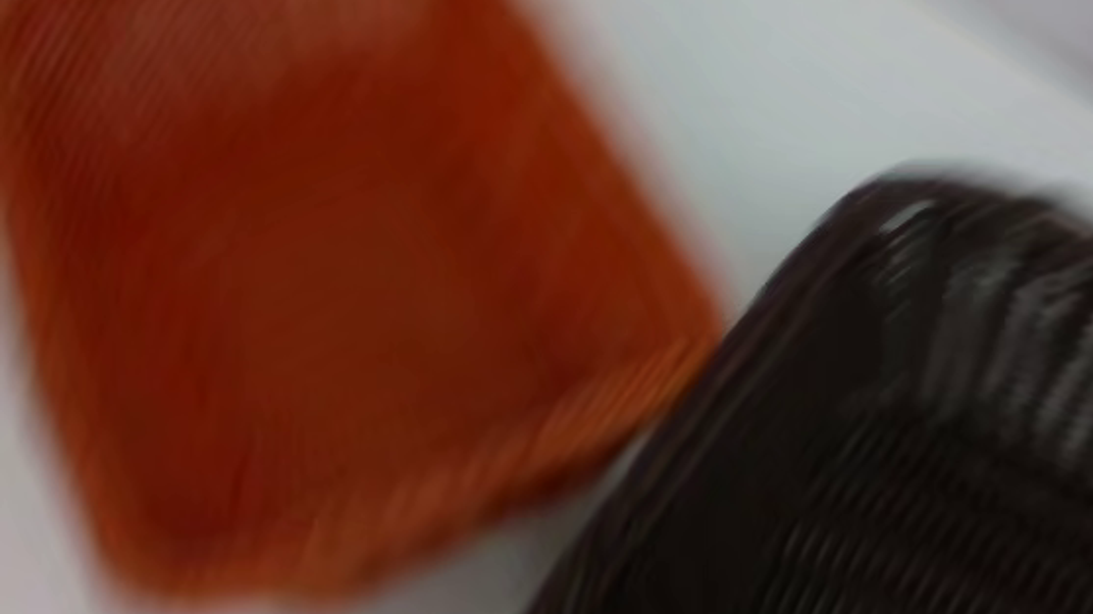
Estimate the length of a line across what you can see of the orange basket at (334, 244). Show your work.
Actual size ~ 19.4 cm
Edge pixels: (28, 340), (593, 120)
Size in pixels = sqrt((593 - 28)**2 + (340 - 120)**2) = 606 px
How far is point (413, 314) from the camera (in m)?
0.47
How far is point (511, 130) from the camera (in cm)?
45.7
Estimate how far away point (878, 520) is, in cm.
41.7
